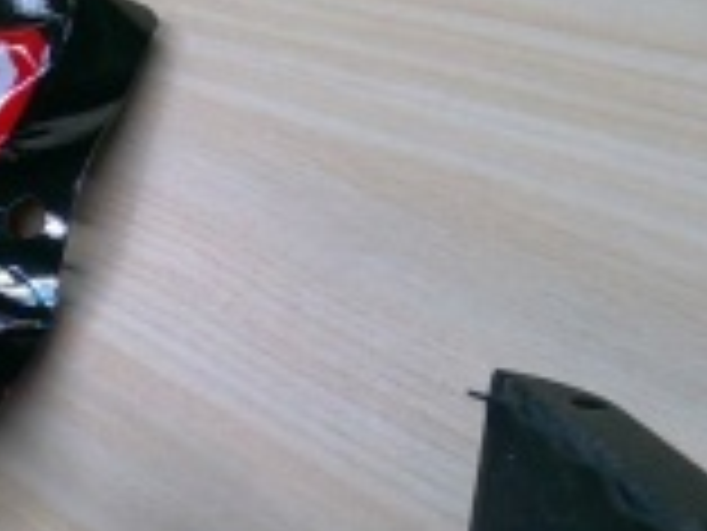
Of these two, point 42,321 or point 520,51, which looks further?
point 520,51

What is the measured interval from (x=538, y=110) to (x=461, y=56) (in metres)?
0.019

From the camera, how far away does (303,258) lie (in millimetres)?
169

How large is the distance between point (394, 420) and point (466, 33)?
0.256ft

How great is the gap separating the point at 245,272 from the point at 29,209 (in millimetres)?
41

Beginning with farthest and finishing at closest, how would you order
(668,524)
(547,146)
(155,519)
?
(547,146), (155,519), (668,524)

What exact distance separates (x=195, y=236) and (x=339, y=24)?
0.053 metres

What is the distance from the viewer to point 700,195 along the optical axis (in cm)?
16.8

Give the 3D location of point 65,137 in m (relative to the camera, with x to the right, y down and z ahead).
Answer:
(-0.053, -0.024, 0.178)

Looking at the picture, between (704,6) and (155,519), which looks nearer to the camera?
(155,519)

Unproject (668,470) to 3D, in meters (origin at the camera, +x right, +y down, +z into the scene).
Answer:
(0.024, 0.016, 0.082)

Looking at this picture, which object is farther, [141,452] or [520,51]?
[520,51]

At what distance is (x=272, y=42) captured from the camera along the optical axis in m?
0.197

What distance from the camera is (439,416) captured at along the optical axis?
15.2 cm

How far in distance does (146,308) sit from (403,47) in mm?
69

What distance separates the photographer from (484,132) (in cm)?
17.9

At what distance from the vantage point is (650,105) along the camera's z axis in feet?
0.586

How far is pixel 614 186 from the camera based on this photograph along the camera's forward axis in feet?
0.560

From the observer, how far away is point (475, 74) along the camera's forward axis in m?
0.187

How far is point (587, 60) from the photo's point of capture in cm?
18.6

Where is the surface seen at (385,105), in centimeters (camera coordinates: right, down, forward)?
(0.4, -2.8, 18.5)

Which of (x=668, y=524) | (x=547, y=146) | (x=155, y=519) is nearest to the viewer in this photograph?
(x=668, y=524)

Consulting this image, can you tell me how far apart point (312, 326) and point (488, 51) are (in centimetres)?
6.2
